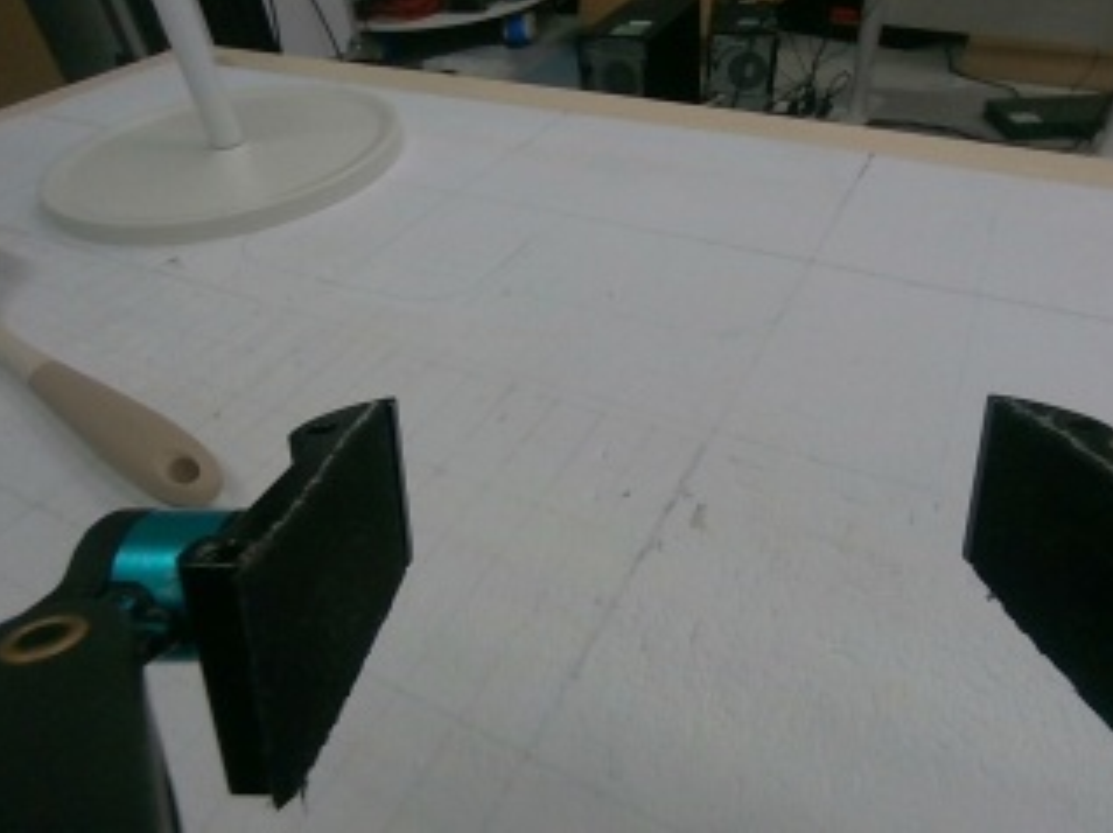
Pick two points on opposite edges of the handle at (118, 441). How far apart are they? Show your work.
Physical size ≈ 2.1 cm
Edge pixels: (106, 460), (141, 407)
Size in pixels = √((141 − 106)² + (460 − 407)²) = 64 px
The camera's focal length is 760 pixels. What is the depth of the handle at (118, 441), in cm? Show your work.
Distance = focal length × physical size / size in pixels = 760 × 2.1 / 64 = 24.9 cm
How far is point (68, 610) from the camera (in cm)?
6.4
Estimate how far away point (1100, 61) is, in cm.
203.5
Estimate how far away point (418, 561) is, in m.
0.23
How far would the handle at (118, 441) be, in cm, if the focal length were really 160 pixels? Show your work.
Distance = focal length × physical size / size in pixels = 160 × 2.1 / 64 = 5.2 cm
